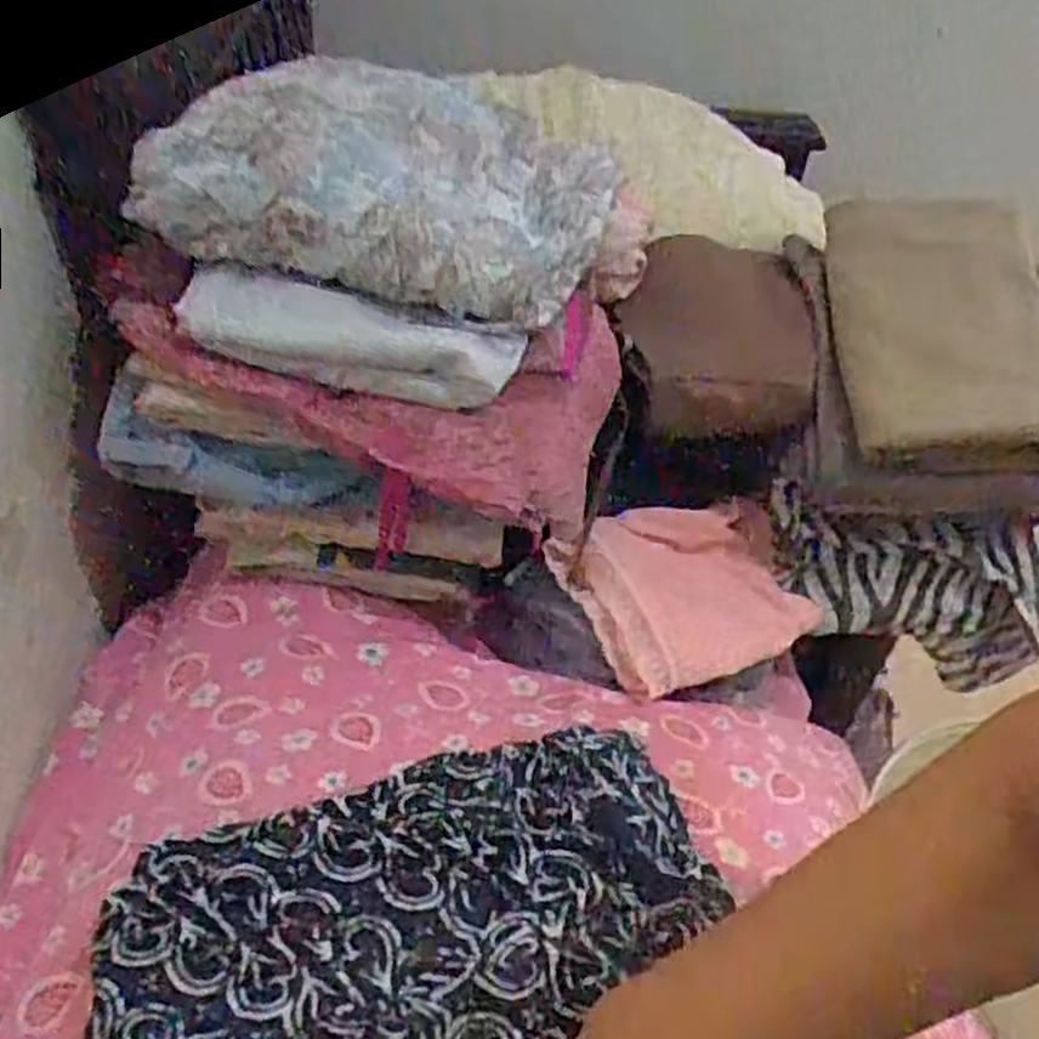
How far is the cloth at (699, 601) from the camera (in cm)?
63.6
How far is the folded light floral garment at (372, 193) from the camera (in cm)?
60.3
